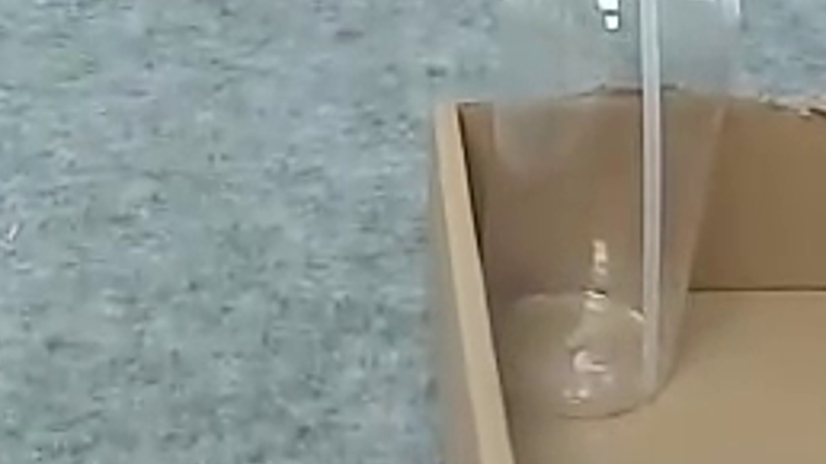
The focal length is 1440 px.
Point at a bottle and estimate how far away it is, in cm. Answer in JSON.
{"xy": [619, 11], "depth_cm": 25.9}
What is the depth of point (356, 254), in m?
0.336
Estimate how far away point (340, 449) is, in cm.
27.7
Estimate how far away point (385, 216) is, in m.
0.353
